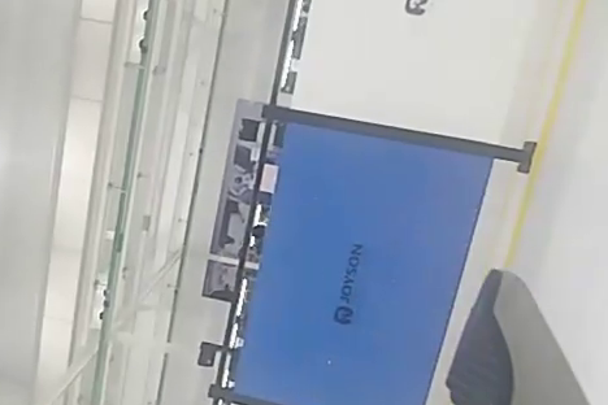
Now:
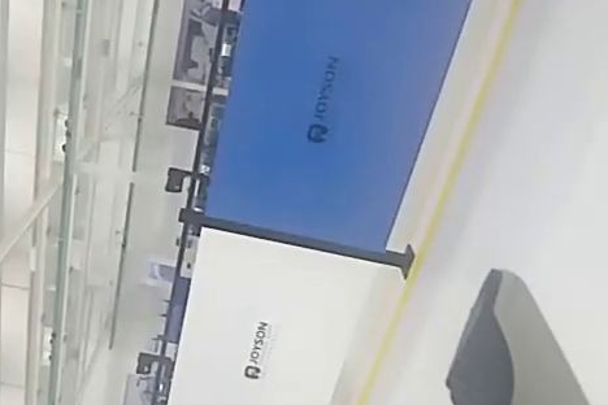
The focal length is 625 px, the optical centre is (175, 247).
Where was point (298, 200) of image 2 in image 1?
[326, 378]
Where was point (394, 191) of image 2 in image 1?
[423, 372]
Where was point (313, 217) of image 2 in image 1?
[342, 396]
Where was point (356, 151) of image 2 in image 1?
[383, 331]
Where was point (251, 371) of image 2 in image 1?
out of view
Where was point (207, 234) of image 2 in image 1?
out of view
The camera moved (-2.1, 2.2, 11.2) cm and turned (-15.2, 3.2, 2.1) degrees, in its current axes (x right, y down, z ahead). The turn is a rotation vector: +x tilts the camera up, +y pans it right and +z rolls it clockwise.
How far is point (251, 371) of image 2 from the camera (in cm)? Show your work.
In image 1: out of view, so can't triangulate
Estimated depth: about 373.6 cm
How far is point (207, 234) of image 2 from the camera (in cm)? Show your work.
In image 1: out of view, so can't triangulate
Estimated depth: about 331.4 cm
